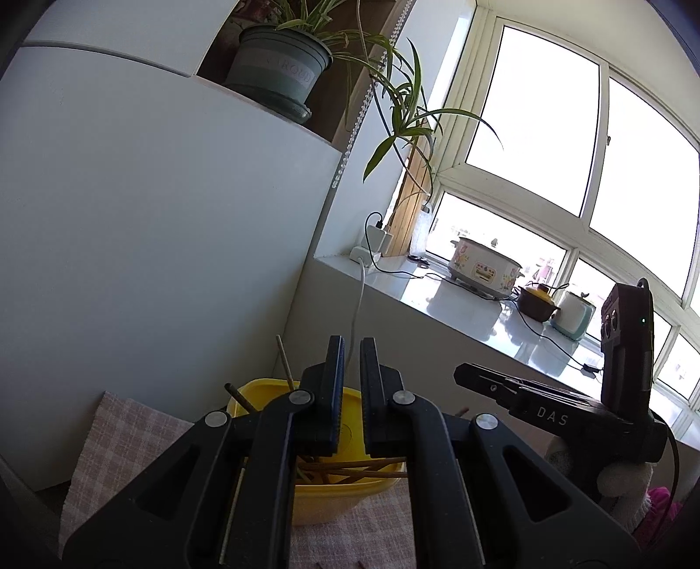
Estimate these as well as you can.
Prompt: In this picture, how far from the camera is the yellow plastic container (millimetres)? Roughly is fine.
Response: 143

Prompt: How far apart, point to point, are the surface at (x=415, y=396) and the surface at (x=236, y=66) (millimetres)? Roughly is fine.
Response: 398

